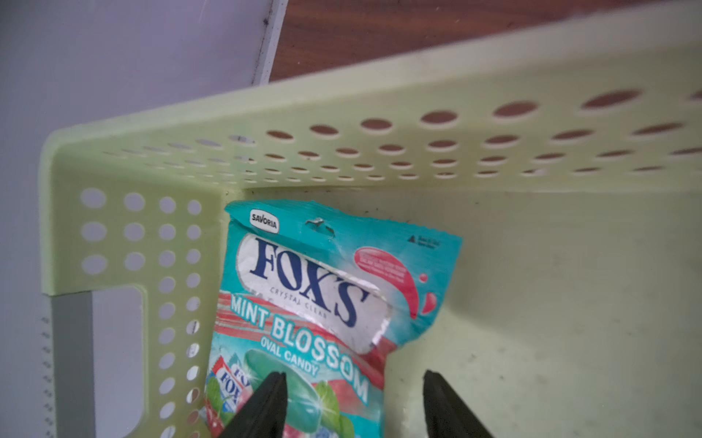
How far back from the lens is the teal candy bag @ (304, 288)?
That's 12.3 centimetres.
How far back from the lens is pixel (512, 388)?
That's 11.3 centimetres.
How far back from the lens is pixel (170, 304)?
That's 14.5 centimetres.
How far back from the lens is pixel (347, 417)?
That's 11.1 centimetres.
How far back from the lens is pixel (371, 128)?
That's 6.7 centimetres.
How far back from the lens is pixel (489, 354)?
That's 11.6 centimetres.
